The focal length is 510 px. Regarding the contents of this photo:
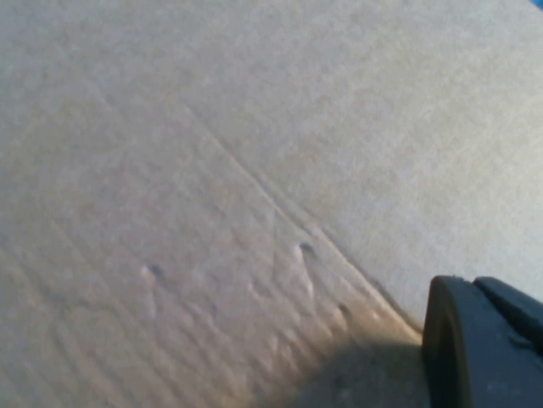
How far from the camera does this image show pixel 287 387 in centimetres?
10.9

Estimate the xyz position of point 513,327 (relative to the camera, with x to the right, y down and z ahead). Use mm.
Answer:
(42, 21, 92)

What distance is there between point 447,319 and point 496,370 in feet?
0.068

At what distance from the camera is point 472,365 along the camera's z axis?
3.05 inches

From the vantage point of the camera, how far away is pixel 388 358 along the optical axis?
11.6cm

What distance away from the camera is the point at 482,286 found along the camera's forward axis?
11.0 cm

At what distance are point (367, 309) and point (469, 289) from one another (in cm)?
2.4

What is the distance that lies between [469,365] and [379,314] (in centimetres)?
4.3

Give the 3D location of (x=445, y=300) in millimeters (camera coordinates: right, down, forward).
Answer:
(34, 18, 102)

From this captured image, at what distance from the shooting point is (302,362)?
11.2cm

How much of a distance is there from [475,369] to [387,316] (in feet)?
0.143

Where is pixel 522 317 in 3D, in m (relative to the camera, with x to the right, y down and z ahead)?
(0.045, 0.020, 0.094)

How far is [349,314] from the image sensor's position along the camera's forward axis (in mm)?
118

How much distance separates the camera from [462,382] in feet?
0.242

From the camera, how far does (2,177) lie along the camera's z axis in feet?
0.395

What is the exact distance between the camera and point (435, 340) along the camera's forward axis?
105mm
